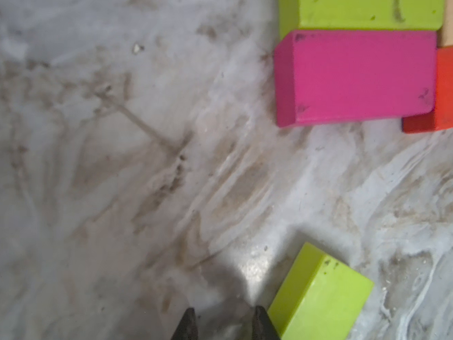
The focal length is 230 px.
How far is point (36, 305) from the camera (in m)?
0.083
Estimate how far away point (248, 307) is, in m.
0.102
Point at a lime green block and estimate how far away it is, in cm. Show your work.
Location: (389, 2)
Edges: (278, 7), (443, 7)
Span in pixels = 443 - 278 = 165 px
Physical span ~ 6.1 cm
Depth = focal length * physical span / span in pixels = 230 * 6.1 / 165 = 8.5 cm
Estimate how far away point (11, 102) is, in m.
0.074
